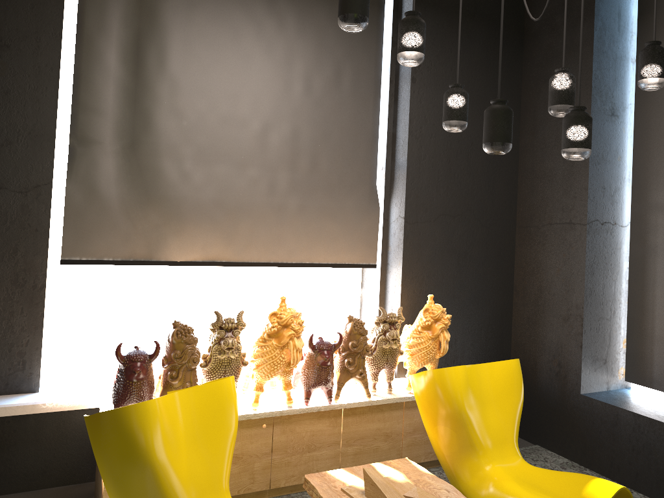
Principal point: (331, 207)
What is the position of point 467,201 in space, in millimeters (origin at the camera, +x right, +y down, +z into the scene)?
(1063, -43, 4489)

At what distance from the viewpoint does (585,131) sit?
8.14 ft

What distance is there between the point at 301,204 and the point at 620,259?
2411 mm

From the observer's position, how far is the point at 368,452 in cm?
361

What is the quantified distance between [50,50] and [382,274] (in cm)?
269

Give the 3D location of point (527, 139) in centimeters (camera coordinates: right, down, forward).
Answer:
(159, -56, 467)

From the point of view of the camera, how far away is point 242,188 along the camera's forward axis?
12.7 feet

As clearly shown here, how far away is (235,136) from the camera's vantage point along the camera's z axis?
12.7 ft

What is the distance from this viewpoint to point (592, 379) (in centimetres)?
414

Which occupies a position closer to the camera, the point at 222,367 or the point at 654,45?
the point at 654,45

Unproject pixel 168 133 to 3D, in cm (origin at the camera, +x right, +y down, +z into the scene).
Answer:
(-103, -47, 363)

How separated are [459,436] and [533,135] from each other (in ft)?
8.43

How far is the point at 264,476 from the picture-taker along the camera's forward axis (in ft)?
10.8

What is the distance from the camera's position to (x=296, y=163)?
4.07 meters

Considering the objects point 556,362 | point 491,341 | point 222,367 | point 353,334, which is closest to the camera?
point 222,367

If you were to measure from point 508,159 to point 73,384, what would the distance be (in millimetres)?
3558

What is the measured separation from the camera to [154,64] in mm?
3597

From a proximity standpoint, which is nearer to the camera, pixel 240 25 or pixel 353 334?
pixel 353 334

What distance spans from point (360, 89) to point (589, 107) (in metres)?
1.66

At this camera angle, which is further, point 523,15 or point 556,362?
point 523,15

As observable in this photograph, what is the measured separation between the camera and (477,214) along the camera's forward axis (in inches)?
178

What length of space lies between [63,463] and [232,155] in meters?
2.12

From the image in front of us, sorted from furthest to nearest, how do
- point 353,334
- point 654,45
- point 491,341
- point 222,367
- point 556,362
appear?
point 491,341 > point 556,362 > point 353,334 > point 222,367 > point 654,45
